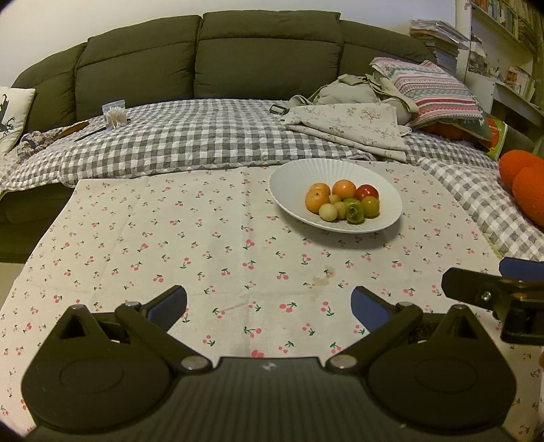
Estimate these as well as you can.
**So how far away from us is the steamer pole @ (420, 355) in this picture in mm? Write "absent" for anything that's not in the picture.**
absent

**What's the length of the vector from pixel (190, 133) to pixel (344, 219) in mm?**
Approximately 377 mm.

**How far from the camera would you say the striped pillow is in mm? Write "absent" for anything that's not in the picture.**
Somewhere near 582 mm.

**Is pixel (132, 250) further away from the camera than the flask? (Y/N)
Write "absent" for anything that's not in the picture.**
absent

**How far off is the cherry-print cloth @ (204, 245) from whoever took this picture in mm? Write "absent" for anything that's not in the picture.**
The depth is 336 mm.

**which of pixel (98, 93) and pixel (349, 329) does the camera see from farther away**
Pixel (98, 93) is further.

